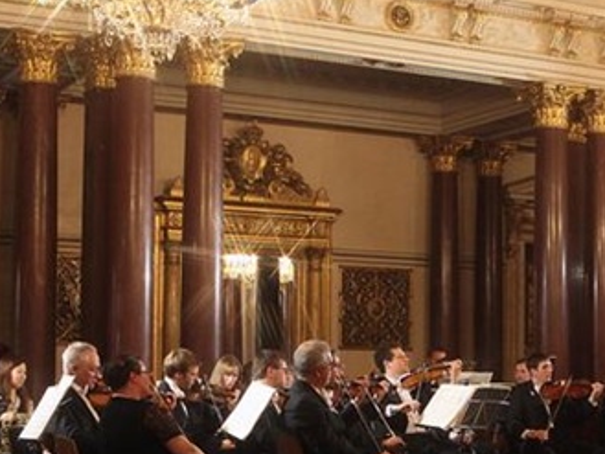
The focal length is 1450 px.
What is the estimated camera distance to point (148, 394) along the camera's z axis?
7.44 metres

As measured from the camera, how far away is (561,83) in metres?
15.8

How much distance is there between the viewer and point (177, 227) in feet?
56.3

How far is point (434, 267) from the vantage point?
1927 centimetres

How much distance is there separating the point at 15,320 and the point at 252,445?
4885 mm

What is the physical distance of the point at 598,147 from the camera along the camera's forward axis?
53.4 ft

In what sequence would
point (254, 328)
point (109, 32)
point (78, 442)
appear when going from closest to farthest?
point (78, 442)
point (109, 32)
point (254, 328)

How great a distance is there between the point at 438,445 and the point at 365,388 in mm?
1255

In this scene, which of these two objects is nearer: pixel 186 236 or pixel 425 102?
pixel 186 236

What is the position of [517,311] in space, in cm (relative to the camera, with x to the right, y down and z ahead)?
(291, 114, 1961)

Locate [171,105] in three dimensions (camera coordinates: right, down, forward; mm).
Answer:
(-1564, -1454, 17383)

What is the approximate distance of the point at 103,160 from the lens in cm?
1367

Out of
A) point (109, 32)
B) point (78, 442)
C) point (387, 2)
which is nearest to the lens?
point (78, 442)

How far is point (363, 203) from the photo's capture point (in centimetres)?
1893

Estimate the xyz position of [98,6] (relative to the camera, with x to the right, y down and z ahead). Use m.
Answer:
(-1.37, -1.49, 9.77)

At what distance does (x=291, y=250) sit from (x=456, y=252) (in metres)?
2.55

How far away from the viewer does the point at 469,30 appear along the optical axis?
1511 cm

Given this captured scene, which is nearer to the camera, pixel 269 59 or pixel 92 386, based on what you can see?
pixel 92 386

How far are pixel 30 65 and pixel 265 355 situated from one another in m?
4.56

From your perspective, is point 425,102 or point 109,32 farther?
point 425,102

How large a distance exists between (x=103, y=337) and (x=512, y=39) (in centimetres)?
545

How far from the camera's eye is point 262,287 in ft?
58.7

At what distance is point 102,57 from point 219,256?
216cm
